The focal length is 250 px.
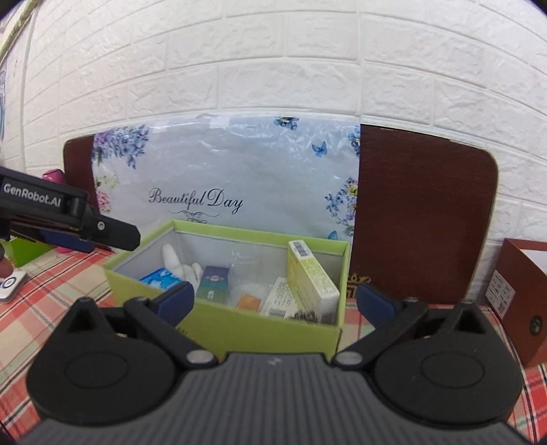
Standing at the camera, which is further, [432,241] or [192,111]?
[192,111]

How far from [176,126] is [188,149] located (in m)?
0.045

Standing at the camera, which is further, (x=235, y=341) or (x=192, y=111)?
(x=192, y=111)

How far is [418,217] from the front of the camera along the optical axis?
29.9 centimetres

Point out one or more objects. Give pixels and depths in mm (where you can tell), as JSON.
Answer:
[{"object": "yellow medicine box", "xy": [313, 277], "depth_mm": 256}, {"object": "brown board", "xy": [421, 219], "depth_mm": 299}, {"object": "dark teal carton", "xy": [214, 284], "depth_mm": 340}, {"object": "red-brown box", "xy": [520, 294]}, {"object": "light green open box", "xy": [260, 329], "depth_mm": 207}]

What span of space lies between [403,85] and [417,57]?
0.168 feet

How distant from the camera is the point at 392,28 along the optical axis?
0.794 ft

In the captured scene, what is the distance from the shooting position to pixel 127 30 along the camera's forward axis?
1.069ft

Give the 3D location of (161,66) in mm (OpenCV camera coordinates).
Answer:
(-188, -260, 339)

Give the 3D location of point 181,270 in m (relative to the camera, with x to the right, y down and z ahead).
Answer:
(-0.137, 0.073, 0.358)

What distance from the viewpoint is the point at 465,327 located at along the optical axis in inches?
2.70

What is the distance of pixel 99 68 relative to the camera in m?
0.367

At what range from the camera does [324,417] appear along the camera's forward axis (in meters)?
0.037

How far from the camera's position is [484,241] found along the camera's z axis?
27.9 centimetres

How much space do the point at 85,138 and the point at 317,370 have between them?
0.586 m

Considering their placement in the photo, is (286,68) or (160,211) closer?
(286,68)

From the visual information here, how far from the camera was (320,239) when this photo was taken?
0.333 m

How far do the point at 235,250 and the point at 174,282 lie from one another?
11.3cm
